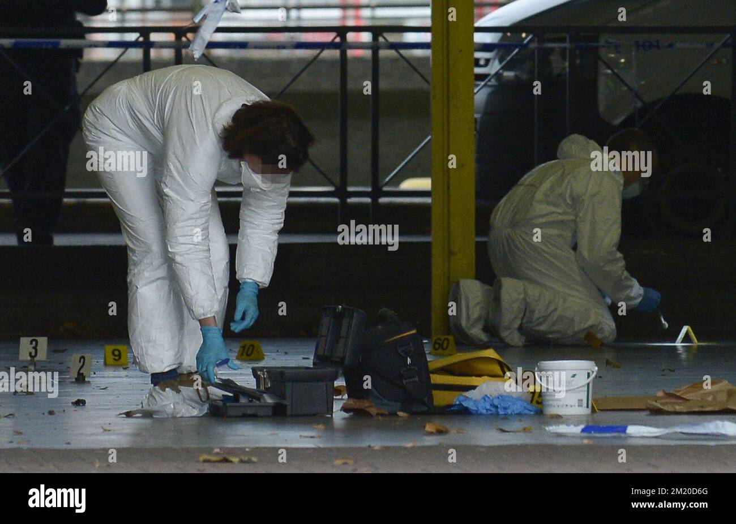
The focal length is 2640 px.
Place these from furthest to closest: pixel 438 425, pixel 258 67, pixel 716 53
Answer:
pixel 258 67, pixel 716 53, pixel 438 425

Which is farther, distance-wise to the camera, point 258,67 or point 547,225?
point 258,67

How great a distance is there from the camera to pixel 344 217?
56.1 feet

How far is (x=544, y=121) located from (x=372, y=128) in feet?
4.93

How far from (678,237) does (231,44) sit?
125 inches

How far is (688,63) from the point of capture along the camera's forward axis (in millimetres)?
16812

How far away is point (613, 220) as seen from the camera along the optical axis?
1363cm

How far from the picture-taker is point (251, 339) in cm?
1482

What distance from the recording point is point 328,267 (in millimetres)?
15680

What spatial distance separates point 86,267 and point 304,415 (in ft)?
21.0

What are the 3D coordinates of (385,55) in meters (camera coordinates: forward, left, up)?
(29.87, -0.20, 2.34)

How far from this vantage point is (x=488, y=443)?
787cm

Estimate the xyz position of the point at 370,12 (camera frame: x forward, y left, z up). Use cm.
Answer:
(3095, -3, 293)

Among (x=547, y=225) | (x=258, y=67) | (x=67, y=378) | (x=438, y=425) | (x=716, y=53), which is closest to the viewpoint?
(x=438, y=425)

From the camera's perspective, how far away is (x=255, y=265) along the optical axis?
30.3 ft

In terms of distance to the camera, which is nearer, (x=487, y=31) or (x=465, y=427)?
(x=465, y=427)

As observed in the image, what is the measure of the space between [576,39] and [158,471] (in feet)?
31.3

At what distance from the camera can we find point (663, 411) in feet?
30.4

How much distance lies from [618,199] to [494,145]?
456 cm

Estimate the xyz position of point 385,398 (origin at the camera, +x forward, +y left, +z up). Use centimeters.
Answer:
(940, -6, -49)

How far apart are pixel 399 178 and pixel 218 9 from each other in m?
20.3

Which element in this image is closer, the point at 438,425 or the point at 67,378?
the point at 438,425
